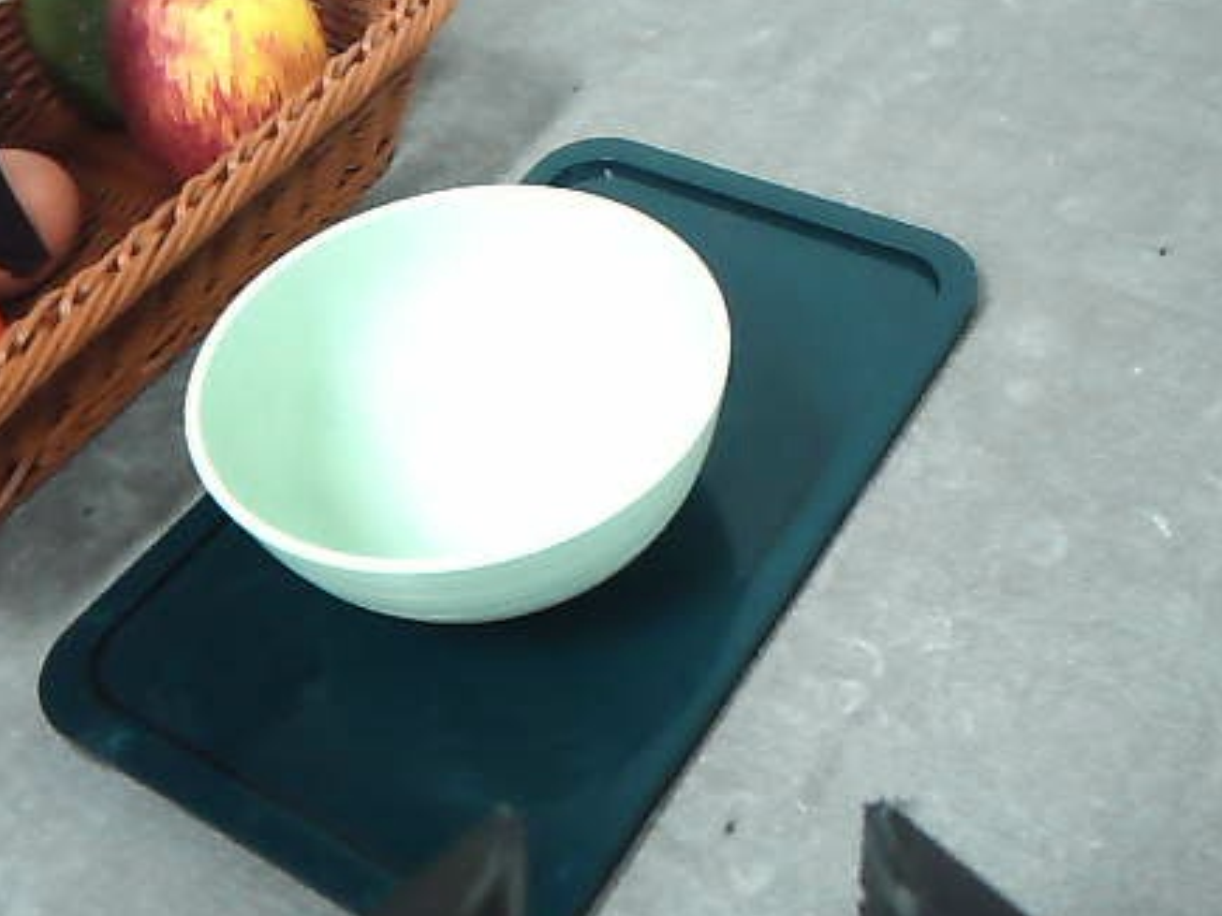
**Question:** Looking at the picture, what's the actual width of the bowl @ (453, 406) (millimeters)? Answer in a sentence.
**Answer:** Edge to edge, the bowl @ (453, 406) spans 130 millimeters.

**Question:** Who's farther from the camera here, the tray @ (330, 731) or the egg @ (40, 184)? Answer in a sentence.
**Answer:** For the tray @ (330, 731) versus the egg @ (40, 184), the deeper object is the egg.

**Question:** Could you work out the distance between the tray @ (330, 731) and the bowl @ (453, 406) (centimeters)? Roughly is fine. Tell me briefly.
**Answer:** Straight-line distance, the tray @ (330, 731) to the bowl @ (453, 406): 10 centimeters.

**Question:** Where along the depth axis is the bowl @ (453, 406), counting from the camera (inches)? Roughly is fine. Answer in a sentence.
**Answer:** In camera coordinates, the bowl @ (453, 406) has a depth of 14 inches.

